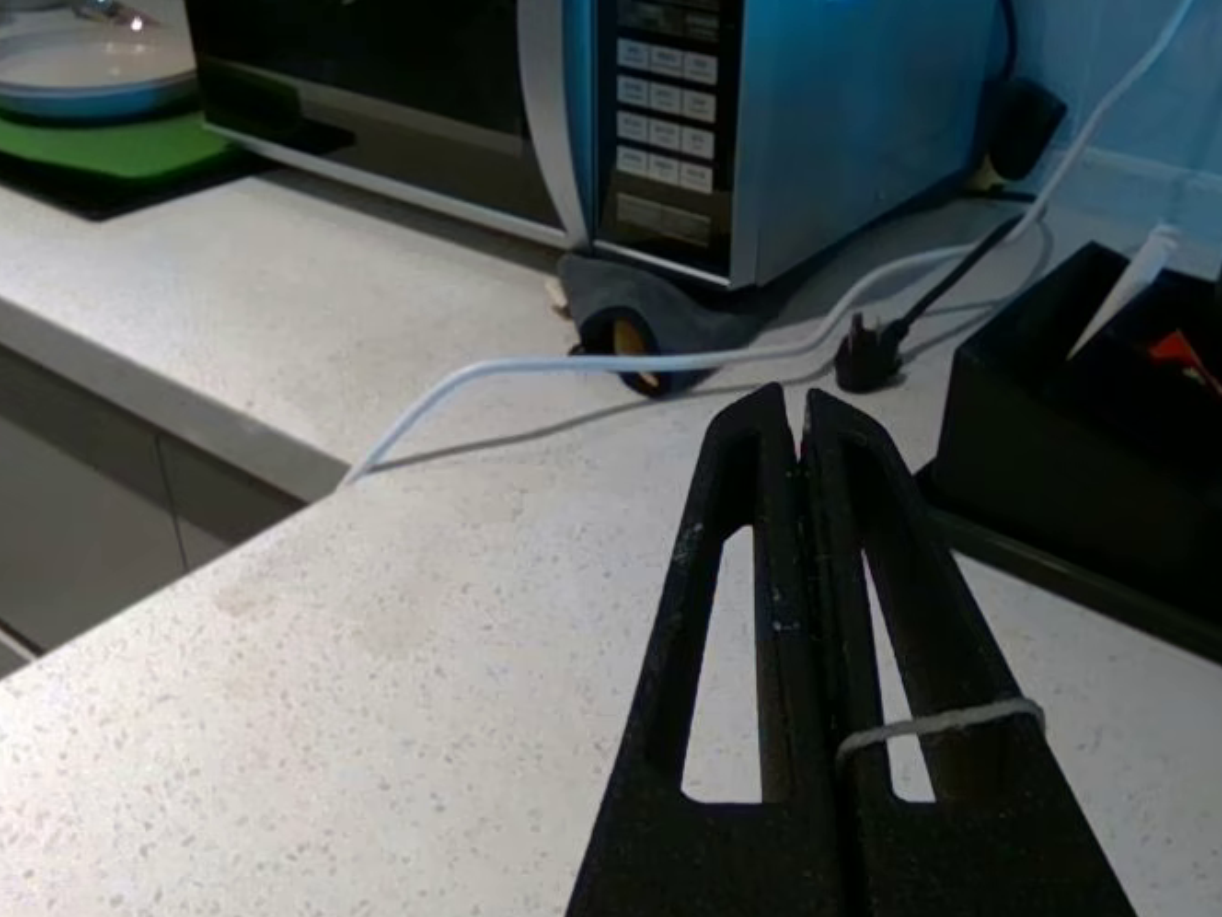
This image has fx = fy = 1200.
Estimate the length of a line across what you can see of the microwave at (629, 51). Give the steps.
Physical size ≈ 57.8 cm
Edge pixels: (197, 51), (998, 51)
Apparent size = 998 - 197 = 801 px
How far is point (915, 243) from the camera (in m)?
0.81
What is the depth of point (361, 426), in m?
0.62
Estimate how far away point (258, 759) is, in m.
0.42
